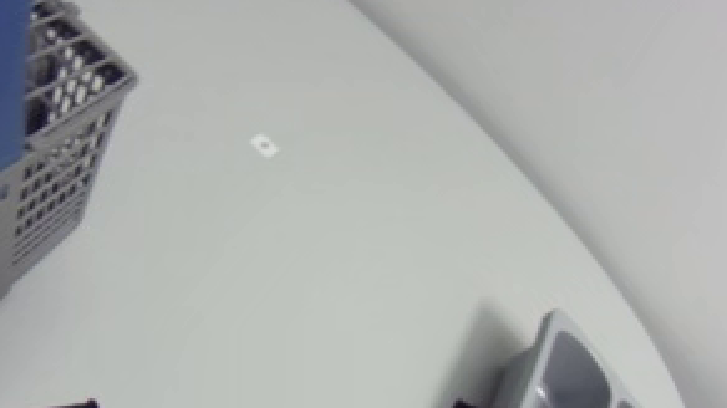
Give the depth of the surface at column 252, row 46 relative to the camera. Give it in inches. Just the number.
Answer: 18.4
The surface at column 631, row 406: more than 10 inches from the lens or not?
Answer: Yep
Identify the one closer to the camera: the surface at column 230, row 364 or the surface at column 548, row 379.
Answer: surface at column 230, row 364
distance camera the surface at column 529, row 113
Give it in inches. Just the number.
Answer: 23.2
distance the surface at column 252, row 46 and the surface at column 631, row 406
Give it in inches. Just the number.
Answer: 17.0
